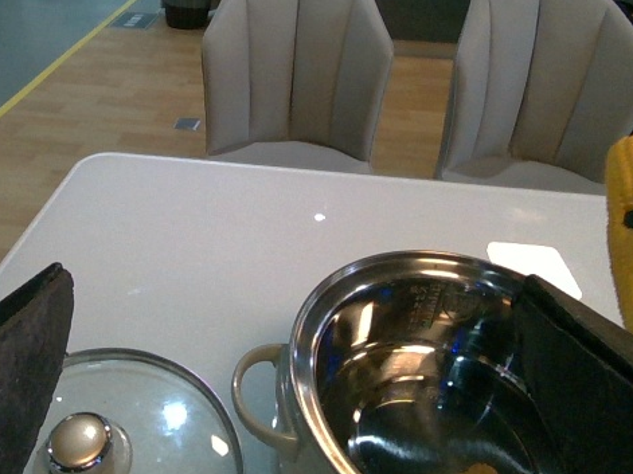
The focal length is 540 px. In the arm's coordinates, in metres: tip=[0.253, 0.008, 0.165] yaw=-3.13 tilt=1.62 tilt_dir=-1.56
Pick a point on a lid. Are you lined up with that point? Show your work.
Lid: at (128, 435)
Going straight down, the gripper lands: below the image
Gap right in the image: about -0.092 m
Gap up in the image: about 0.213 m
Image right, in the arm's axes = (cos(yaw), sin(yaw)) = (cos(-3.13), sin(-3.13)) = (-1.000, -0.012)
Image up, in the arm's axes = (-sin(yaw), cos(yaw)) = (0.012, -1.000)
Move = gap right * image right + gap up * image up = -0.092 * (-1.000, -0.012) + 0.213 * (0.012, -1.000) = (0.095, -0.212) m
New position = tip + move = (0.253, 0.008) + (0.095, -0.212) = (0.348, -0.204) m
Length of the move = sqrt(0.095^2 + (-0.212)^2) = 0.232 m
Lined up (within 0.02 m)? 0.232 >= 0.02, so no
